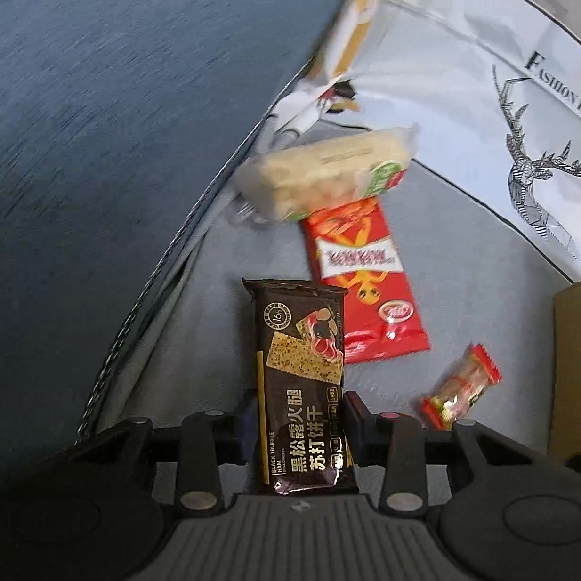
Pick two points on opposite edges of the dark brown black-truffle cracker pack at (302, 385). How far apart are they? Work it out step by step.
Physical span ≈ 3.8 cm
Endpoints: (257, 388), (343, 383)
Apparent span = √((343 - 257)² + (388 - 383)²) = 86 px
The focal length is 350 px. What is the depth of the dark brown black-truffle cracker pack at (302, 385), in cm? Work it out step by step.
Depth = focal length · physical span / apparent span = 350 · 3.8 / 86 = 15.5 cm
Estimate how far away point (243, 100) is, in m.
0.155
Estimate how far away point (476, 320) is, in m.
0.231
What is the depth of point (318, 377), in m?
0.150
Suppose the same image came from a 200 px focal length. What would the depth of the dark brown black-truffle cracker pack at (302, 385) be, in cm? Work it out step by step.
Depth = focal length · physical span / apparent span = 200 · 3.8 / 86 = 8.8 cm
